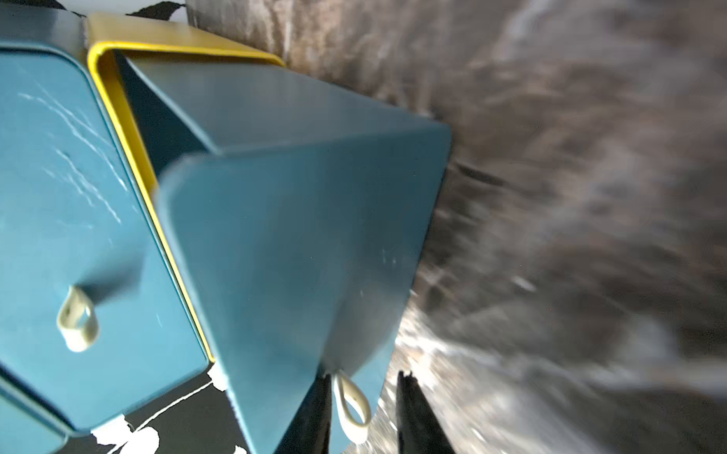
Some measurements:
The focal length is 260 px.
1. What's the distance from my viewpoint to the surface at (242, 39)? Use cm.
About 17 cm
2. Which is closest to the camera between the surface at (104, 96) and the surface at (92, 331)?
The surface at (104, 96)
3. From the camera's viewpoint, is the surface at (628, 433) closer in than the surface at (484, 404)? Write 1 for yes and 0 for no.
1
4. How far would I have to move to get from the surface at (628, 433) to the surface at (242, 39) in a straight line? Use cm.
About 24 cm
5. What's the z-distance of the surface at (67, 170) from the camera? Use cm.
About 10 cm
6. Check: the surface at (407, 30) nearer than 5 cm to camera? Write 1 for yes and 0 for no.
0
